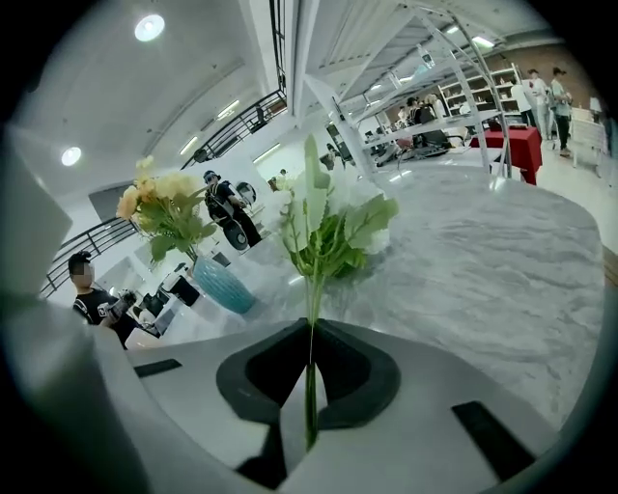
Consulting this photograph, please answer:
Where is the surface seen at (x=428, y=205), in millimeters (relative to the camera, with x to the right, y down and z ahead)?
(180, -70, 188)

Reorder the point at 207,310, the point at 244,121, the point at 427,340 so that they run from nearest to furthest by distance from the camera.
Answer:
the point at 427,340, the point at 207,310, the point at 244,121

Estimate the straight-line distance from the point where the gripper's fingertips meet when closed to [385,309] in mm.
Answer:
73

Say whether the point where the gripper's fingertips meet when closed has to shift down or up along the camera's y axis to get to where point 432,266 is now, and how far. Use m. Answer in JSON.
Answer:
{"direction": "up", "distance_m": 0.036}

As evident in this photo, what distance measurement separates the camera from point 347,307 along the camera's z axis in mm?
142

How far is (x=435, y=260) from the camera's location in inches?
4.73

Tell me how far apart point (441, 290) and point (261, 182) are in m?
3.68

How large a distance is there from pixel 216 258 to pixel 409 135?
4.08 m

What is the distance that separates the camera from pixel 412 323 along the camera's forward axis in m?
0.09

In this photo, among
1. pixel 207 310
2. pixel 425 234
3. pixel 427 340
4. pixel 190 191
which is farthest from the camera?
pixel 207 310

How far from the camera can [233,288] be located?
21.9 centimetres

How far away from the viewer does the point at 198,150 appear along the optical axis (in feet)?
11.97

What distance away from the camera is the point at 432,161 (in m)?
1.17

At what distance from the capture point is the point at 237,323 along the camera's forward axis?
8.84 inches

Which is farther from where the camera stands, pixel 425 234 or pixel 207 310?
pixel 207 310

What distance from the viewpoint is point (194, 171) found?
2664mm

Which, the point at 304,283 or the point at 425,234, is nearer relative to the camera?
the point at 425,234

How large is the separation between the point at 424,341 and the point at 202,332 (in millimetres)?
416

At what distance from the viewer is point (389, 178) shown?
1.198 ft

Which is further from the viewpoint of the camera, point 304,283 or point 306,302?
point 304,283

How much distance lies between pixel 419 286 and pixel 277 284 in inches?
8.50

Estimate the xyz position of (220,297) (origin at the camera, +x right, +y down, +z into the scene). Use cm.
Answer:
(-15.0, 7.9, 20.8)

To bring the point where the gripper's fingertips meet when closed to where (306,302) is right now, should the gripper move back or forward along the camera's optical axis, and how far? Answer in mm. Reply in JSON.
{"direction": "forward", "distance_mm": 74}

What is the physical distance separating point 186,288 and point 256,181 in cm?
324.3

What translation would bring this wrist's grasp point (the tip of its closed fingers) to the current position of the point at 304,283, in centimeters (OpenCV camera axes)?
(-0.5, -0.3, 10.8)

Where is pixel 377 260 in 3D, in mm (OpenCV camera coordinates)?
(79, 13, 170)

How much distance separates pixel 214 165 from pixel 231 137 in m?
2.06
